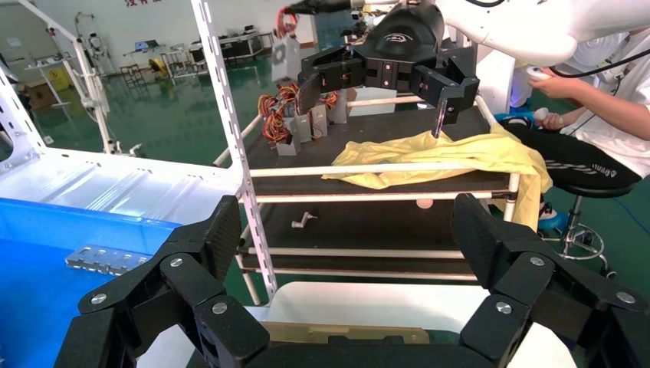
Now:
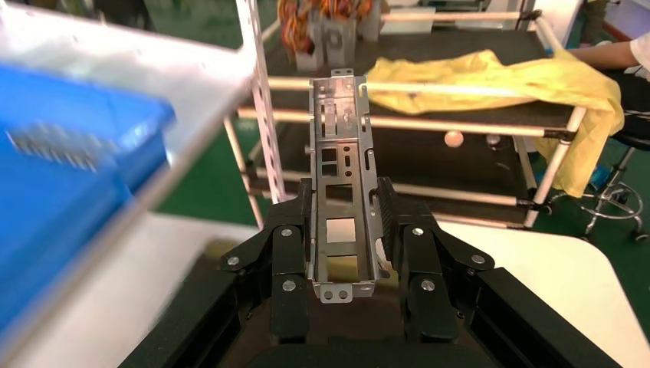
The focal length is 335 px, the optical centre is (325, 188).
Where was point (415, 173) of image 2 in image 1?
[392, 237]
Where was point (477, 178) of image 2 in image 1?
[448, 236]
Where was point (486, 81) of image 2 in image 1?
[435, 157]
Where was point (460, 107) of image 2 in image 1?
[418, 180]
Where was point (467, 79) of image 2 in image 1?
[420, 156]
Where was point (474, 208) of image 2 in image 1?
[447, 264]
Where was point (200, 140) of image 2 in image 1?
hidden
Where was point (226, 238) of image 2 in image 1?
hidden
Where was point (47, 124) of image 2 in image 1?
[91, 245]
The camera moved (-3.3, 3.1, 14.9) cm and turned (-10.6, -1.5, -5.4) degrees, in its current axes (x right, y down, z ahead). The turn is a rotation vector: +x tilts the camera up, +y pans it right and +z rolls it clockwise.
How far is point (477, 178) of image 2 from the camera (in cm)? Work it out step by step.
Same point in image 1: (448, 236)
Lens distortion: small
Without the rotation = (448, 236) rotated by (10.6, 1.5, 5.4) degrees = (454, 186)
Parallax in x = 454 - 477 = -23 px
Pixels from centre = 454 - 325 = 129 px
Depth = (focal length * move right - pixels from centre * move ahead) / parallax = (335 * (-3.3) - 129 * 14.9) / (-23) = (-1105.5 - 1922.1) / (-23) = -3027.6 / (-23) = 131.6 cm
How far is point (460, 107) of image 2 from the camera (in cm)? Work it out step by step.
Same point in image 1: (418, 180)
Lens distortion: small
Without the rotation = (418, 180) rotated by (10.6, 1.5, 5.4) degrees = (433, 126)
Parallax in x = 433 - 460 = -27 px
Pixels from centre = 433 - 325 = 108 px
Depth = (focal length * move right - pixels from centre * move ahead) / parallax = (335 * (-3.3) - 108 * 14.9) / (-27) = (-1105.5 - 1609.2) / (-27) = -2714.7 / (-27) = 100.5 cm
